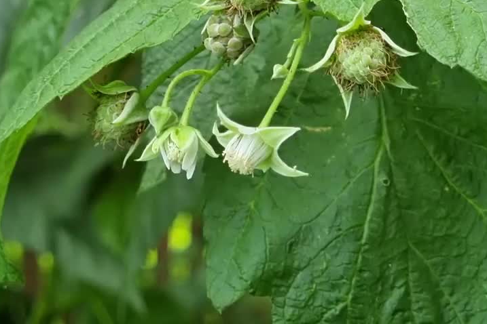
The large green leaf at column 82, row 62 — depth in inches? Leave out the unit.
8.2
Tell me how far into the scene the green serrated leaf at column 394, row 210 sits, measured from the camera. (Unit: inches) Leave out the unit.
9.0
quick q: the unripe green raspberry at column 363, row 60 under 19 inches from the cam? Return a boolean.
true
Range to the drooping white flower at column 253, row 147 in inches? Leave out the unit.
8.2
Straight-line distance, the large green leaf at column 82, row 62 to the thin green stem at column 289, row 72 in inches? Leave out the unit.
1.5
